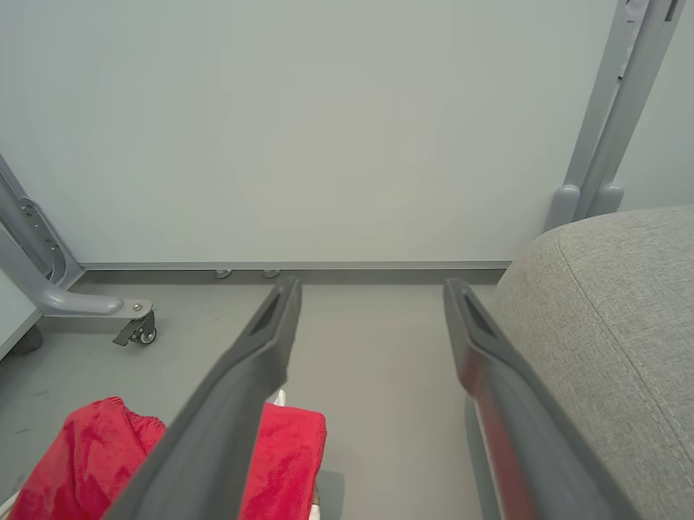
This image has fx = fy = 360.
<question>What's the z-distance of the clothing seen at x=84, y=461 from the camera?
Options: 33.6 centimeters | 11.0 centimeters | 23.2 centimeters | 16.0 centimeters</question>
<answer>33.6 centimeters</answer>
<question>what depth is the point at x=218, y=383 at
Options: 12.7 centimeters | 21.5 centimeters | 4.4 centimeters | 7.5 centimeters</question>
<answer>7.5 centimeters</answer>
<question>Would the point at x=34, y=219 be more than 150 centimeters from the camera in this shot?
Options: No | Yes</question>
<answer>No</answer>
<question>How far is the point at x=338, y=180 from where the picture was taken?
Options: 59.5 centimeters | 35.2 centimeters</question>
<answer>59.5 centimeters</answer>
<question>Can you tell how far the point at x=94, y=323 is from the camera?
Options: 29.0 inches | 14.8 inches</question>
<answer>29.0 inches</answer>
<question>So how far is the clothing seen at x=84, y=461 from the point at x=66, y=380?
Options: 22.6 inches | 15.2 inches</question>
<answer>15.2 inches</answer>
